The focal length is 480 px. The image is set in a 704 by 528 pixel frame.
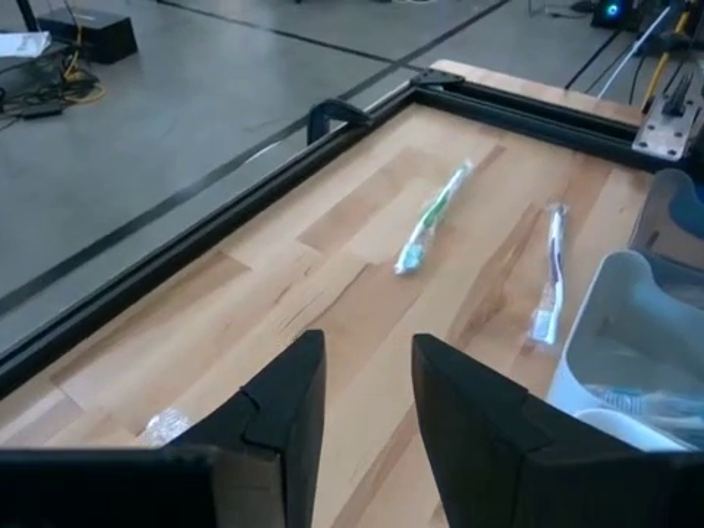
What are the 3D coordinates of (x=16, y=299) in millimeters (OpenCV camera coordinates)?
(-1096, 118, 1480)

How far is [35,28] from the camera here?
2766 millimetres

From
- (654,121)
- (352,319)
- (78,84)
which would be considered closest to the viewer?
(352,319)

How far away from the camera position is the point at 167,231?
1.772 metres

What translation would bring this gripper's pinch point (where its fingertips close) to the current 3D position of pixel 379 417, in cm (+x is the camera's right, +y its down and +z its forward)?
(1.4, 8.2, 20.8)

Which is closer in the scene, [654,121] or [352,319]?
[352,319]

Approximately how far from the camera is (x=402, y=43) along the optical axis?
10.958ft

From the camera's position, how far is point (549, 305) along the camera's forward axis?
0.401 meters

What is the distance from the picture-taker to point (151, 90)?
105.21 inches

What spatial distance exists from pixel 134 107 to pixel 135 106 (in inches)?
0.77

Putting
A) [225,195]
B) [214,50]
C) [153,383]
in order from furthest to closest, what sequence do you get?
[214,50] → [225,195] → [153,383]

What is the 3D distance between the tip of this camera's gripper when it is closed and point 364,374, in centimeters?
24.0

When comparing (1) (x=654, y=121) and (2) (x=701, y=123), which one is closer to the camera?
(2) (x=701, y=123)

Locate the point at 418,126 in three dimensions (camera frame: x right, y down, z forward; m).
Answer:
(0.086, -0.179, 0.627)

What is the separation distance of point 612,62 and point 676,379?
353.2 centimetres

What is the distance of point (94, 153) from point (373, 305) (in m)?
2.214

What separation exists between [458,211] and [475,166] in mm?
95

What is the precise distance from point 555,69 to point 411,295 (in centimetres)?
320.8

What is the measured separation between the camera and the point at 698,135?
0.533 metres

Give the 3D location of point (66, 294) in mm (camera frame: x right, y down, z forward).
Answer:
(-941, 99, 1505)

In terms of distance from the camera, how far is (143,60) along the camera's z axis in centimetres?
296.0

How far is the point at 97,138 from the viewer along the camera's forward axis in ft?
7.396

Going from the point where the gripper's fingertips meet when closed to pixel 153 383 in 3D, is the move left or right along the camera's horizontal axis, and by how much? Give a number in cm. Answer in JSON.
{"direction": "left", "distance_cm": 14.4}

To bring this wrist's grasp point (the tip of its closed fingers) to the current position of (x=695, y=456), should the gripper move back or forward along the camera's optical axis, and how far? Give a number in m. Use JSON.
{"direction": "back", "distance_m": 0.073}

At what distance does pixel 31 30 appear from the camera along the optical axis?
9.040ft

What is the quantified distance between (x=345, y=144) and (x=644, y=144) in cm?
34.9

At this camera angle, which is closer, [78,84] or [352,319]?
[352,319]
